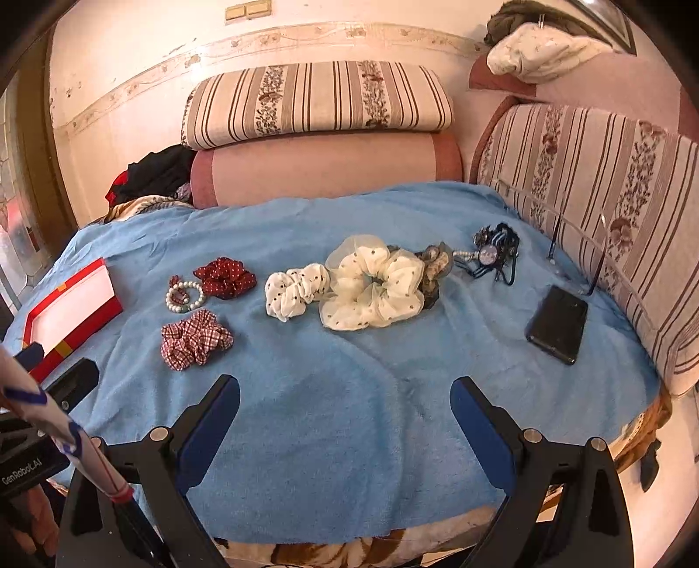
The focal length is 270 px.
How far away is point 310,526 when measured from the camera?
0.492 ft

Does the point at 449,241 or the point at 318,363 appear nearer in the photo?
the point at 318,363

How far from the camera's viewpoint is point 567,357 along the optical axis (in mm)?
237

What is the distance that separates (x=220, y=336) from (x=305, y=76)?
734 millimetres

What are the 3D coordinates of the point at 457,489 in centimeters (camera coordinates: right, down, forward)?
(9.0, 15.0, 16.2)

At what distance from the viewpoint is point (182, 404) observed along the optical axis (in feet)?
0.737

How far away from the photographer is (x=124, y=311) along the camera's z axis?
0.335 metres

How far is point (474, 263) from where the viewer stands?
40.9 centimetres

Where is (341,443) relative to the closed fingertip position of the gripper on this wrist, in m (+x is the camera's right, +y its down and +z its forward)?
(-0.004, 0.083, 0.075)

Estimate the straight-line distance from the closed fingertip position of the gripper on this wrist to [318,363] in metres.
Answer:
0.144

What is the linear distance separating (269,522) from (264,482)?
0.037 meters

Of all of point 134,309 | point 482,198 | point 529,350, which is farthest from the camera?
point 482,198

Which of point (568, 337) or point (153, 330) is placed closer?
point (568, 337)

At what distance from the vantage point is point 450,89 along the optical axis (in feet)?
2.348

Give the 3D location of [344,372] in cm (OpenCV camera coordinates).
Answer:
(-0.1, 6.9, 25.8)

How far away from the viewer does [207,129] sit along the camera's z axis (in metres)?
0.528

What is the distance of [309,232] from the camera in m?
0.485

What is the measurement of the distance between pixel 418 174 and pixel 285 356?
627 mm

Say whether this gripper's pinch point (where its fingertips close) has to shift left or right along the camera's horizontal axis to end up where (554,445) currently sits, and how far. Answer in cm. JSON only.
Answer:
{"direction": "right", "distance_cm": 6.3}

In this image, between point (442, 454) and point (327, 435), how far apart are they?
10.0cm

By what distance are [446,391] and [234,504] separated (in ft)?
0.707

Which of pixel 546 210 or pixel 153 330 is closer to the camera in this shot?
pixel 153 330

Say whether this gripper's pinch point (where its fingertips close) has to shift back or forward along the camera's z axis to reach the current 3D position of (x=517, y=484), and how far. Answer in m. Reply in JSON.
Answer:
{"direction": "back", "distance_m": 0.081}

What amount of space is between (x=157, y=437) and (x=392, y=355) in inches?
9.44

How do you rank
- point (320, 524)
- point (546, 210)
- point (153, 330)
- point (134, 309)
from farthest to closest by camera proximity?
point (546, 210) > point (134, 309) > point (153, 330) > point (320, 524)

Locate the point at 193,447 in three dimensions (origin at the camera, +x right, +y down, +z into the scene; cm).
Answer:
(-4.7, 4.5, 6.5)

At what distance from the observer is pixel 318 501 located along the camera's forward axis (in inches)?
6.54
